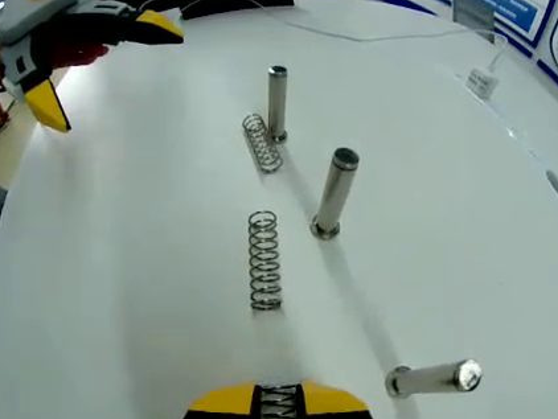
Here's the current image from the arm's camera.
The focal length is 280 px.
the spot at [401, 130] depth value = 8.7 in
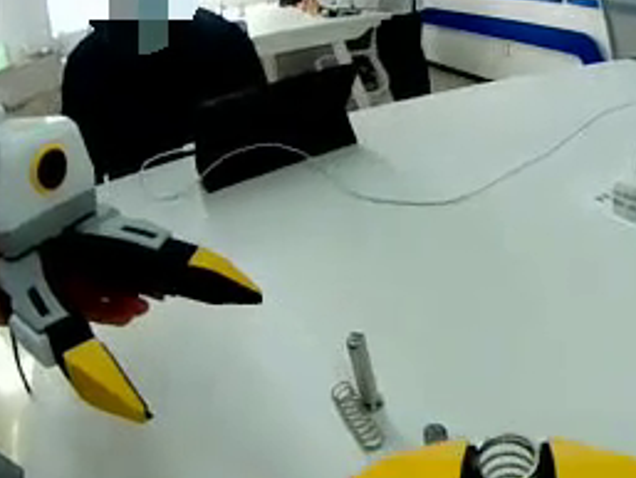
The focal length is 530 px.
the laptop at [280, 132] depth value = 27.3 in
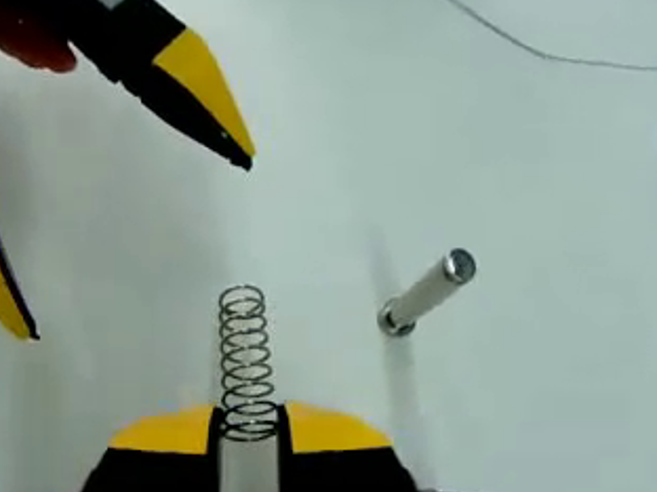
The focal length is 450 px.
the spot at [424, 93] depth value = 10.2 in
